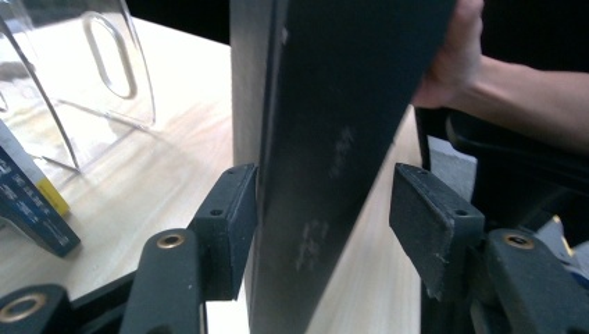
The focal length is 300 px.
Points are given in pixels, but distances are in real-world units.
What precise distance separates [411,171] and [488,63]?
0.253 metres

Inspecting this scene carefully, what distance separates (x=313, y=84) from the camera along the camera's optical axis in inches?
2.82

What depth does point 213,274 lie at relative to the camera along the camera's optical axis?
74mm

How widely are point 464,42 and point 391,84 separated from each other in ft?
0.677

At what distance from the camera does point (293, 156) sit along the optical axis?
8.5 centimetres

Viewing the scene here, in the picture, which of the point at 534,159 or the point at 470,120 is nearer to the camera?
the point at 534,159

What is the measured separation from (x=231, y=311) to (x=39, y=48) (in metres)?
0.323

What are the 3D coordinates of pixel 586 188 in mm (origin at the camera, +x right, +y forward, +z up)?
(304, 310, -23)

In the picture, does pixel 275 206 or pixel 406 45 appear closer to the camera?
pixel 406 45

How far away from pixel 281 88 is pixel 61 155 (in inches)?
11.92

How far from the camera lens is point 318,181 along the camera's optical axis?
90mm

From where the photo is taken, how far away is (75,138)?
0.998 feet

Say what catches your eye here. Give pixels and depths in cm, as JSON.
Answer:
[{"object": "bookend", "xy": [84, 89], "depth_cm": 32.7}, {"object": "book", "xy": [327, 139], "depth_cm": 8.1}]

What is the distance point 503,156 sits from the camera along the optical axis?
1.062 feet

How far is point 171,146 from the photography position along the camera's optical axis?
0.321 m

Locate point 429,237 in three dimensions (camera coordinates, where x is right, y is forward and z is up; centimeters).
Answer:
(3.3, 7.2, -1.7)

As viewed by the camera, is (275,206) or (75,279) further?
(75,279)

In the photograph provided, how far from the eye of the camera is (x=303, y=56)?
0.222 ft
